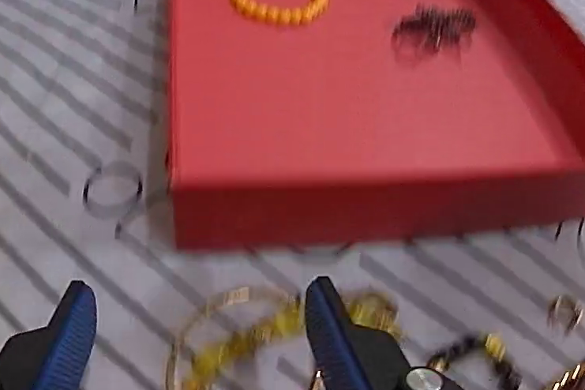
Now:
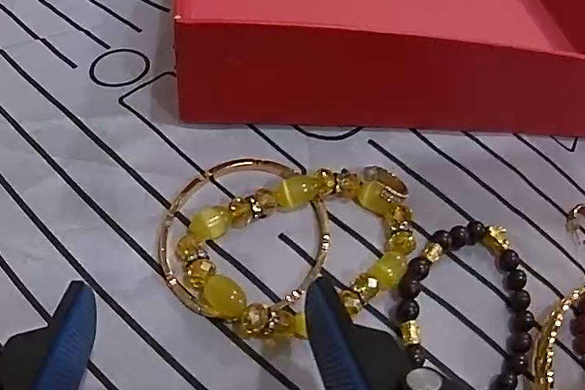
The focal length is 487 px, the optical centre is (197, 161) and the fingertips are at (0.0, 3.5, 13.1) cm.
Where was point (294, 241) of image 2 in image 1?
[292, 366]
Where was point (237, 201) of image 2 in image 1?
[237, 337]
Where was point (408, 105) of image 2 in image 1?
[399, 220]
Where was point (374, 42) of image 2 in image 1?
[366, 187]
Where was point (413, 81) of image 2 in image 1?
[402, 204]
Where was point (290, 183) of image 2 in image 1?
[285, 314]
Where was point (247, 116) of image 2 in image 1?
[242, 241]
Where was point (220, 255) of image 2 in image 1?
out of view
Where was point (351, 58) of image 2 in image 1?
[344, 200]
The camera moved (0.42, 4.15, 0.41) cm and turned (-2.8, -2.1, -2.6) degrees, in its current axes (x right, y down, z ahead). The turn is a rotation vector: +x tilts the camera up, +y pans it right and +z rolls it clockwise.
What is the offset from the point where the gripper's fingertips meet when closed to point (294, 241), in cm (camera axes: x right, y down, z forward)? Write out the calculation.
In image 1: (292, 366)
Lens distortion: too large to triangulate
Estimated depth ~ 16.1 cm
Right of the camera = (x - centre x) * depth / focal length = (294 - 197) * 16.1 / 487 = 3.2 cm
Down from the camera = (y - centre y) * depth / focal length = (241 - 161) * 16.1 / 487 = 2.6 cm
From the fingertips = (right, down, depth) - fingertips = (3.2, 2.6, 16.1) - (0.0, 3.5, 13.1) = (3.2, -0.9, 3.0) cm
Between the fingers? no
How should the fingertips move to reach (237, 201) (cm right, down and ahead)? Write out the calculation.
In image 1: (237, 337)
Lens distortion: small
Without the rotation = (237, 337) rotated by (2.8, 2.1, 2.6) degrees = (247, 313)
Disparity in y = 313 - 201 = 112 px
Pixels from centre = 313 - 161 = 152 px
Depth = (focal length * move down - pixels from centre * move ahead) / disparity = (487 * 4.15 - 152 * 0.41) / 112 = (2021.05 - 62.32) / 112 = 1958.73 / 112 = 17.5 cm
Right of the camera = (x - centre x) * depth / focal length = (237 - 197) * 17.5 / 487 = 1.4 cm
Down from the camera = (y - centre y) * depth / focal length = (201 - 161) * 17.5 / 487 = 1.4 cm
From the fingertips = (right, down, depth) - fingertips = (1.4, 1.4, 17.5) - (0.0, 3.5, 13.1) = (1.4, -2.1, 4.4) cm
Between the fingers? no
